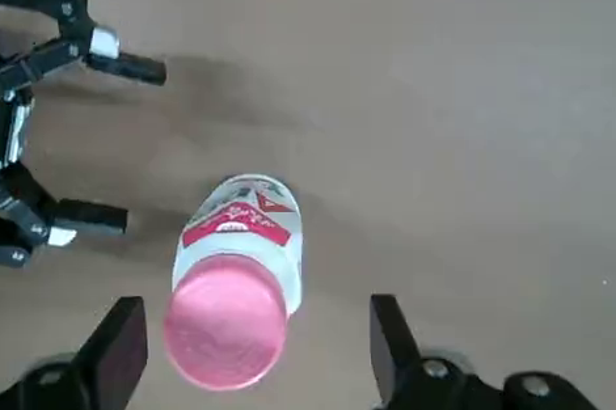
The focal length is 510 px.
**Could you tell me how far to the left or right the pink cap at <227, 311> is from the fingers (cm)?**
left: 0.9

**How far would my fingertips travel in a straight line to get to the bottle at <236, 286> (cm)? Digits only.**
1.3

